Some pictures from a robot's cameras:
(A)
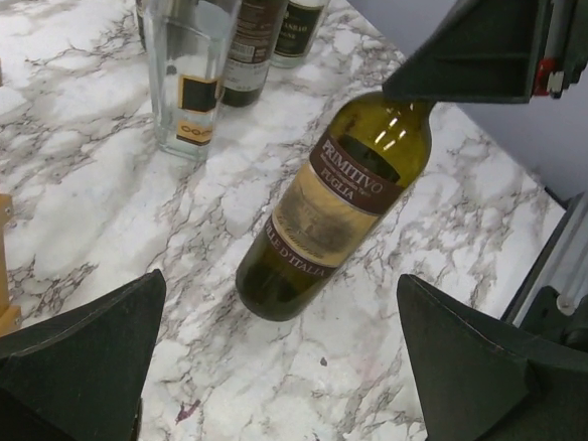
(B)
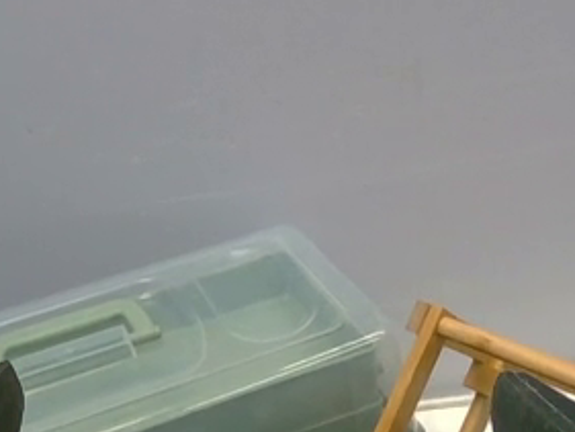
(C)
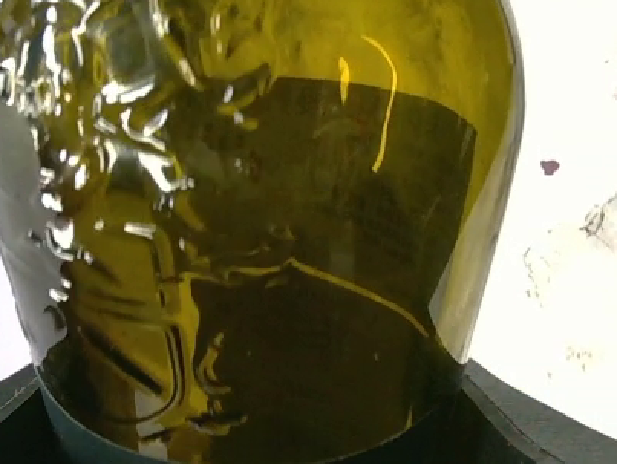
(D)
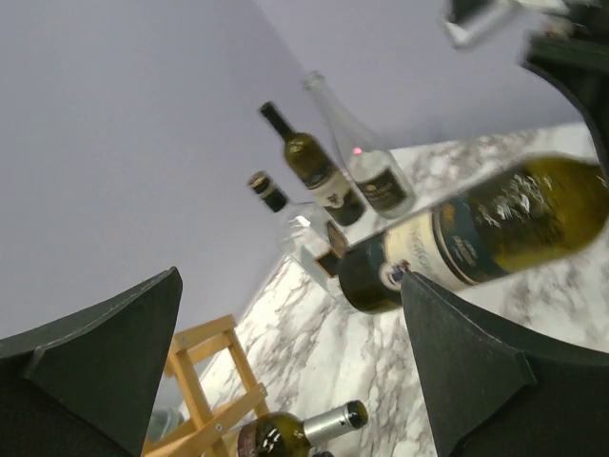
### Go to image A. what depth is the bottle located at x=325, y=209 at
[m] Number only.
0.28

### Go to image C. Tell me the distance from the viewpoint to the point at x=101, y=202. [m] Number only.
0.07

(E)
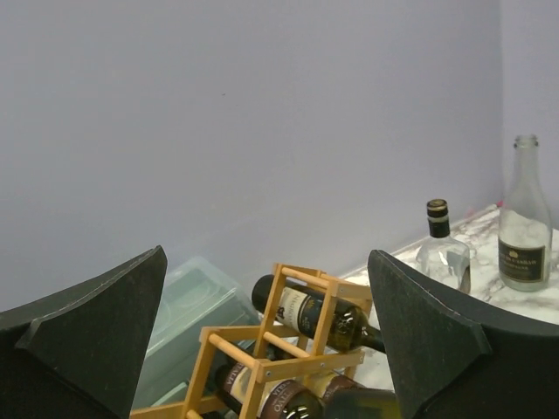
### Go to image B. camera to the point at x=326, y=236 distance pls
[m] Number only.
0.69

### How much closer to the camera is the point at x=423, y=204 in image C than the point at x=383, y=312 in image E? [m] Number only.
0.06

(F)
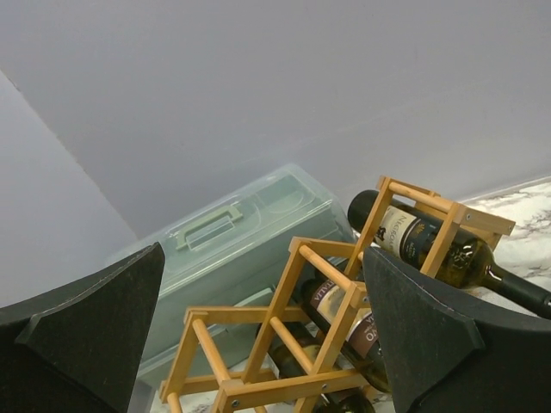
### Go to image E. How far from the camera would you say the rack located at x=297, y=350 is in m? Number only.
0.48

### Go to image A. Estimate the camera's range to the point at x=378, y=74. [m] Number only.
0.62

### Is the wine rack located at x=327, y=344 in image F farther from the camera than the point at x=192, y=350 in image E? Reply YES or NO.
NO

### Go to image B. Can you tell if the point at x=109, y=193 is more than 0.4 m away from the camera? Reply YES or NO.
YES

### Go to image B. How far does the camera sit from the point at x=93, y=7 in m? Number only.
0.60

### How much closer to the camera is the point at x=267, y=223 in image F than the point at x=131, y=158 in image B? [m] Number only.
0.12

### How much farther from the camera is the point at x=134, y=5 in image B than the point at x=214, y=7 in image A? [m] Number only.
0.30

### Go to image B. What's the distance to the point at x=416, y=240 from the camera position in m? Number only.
0.69

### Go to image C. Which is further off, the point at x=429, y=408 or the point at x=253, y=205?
point at x=429, y=408

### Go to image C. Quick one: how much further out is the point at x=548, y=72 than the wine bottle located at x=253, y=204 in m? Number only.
0.22

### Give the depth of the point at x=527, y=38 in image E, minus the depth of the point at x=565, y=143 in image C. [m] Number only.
0.43

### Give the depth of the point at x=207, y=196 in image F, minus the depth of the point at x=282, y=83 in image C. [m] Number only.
0.65

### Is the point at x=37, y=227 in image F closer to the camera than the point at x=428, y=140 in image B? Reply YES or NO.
YES

